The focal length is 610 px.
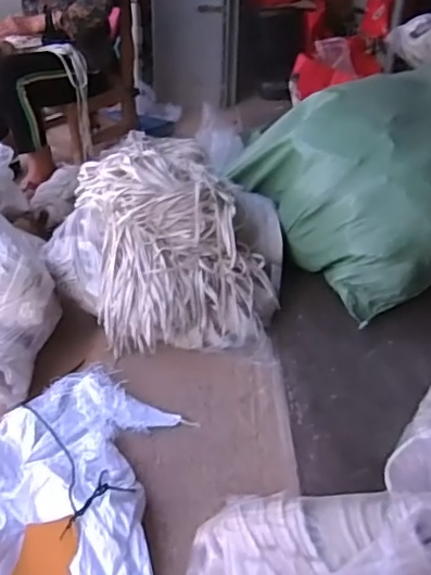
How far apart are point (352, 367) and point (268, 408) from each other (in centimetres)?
22.2

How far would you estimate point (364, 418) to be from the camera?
1227 millimetres

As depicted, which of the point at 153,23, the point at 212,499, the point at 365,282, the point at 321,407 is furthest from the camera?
the point at 153,23

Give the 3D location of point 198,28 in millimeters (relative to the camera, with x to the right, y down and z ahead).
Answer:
(-75, -1103, 2528)

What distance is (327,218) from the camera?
142.8 cm

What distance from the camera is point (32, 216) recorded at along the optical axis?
1803mm

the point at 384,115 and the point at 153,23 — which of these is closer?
the point at 384,115

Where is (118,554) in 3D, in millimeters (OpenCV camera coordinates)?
(-146, 398, 922)

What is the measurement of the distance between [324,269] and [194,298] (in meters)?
0.371

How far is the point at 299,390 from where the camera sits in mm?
1275

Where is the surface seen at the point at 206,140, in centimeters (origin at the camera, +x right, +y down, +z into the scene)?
(-3.3, -52.6, 214.4)

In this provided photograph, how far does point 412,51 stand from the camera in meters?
2.251

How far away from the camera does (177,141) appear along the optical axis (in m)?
2.098

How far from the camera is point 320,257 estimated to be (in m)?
1.488

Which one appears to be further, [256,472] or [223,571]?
[256,472]

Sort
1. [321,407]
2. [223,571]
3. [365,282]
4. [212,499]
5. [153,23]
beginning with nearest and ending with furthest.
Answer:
[223,571] < [212,499] < [321,407] < [365,282] < [153,23]

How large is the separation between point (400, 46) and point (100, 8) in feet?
3.750

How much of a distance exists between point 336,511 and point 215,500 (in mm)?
243

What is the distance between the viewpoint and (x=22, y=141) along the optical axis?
1.894 metres

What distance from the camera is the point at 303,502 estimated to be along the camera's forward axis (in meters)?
0.894

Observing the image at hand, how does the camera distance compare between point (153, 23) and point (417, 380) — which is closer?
point (417, 380)

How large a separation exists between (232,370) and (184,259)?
0.867 ft

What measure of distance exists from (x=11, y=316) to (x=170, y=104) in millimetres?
1639
